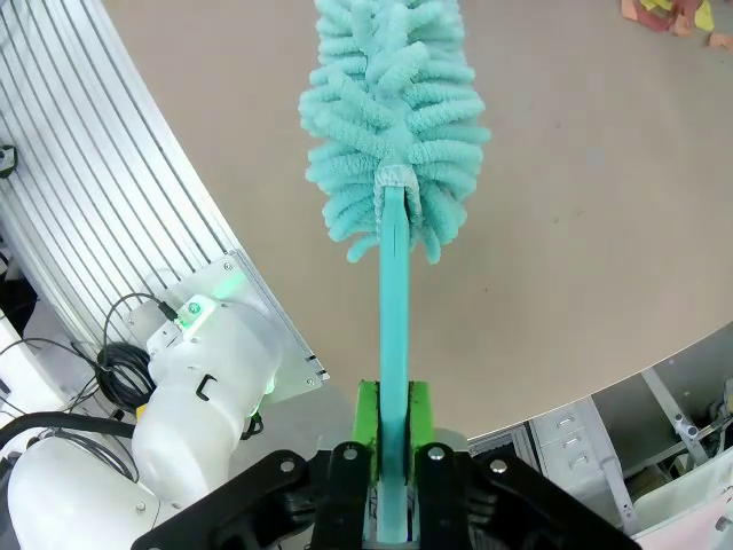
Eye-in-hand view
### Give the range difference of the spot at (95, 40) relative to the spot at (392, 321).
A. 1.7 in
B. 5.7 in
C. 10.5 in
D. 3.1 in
C

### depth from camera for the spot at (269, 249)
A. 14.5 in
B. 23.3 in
A

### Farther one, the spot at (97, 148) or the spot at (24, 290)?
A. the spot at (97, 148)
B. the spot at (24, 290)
B

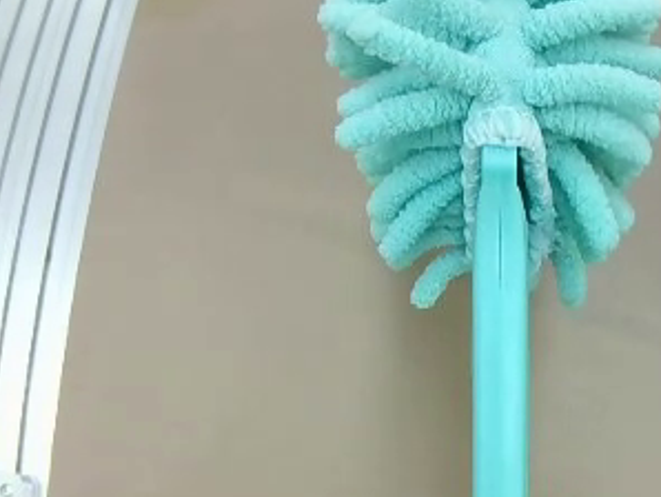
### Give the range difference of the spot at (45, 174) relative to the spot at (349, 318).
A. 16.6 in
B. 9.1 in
B

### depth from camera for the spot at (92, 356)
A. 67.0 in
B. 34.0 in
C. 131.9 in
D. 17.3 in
D

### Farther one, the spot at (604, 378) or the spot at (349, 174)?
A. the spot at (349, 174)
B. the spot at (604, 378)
A

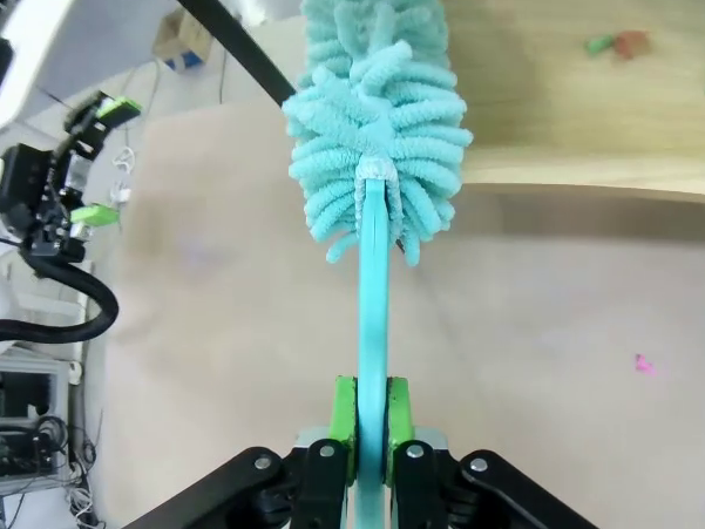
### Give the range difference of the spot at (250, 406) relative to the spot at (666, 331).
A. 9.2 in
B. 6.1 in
B

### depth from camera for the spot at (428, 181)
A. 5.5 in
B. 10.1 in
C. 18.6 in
A

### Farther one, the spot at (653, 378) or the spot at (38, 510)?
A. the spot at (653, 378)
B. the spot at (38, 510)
B

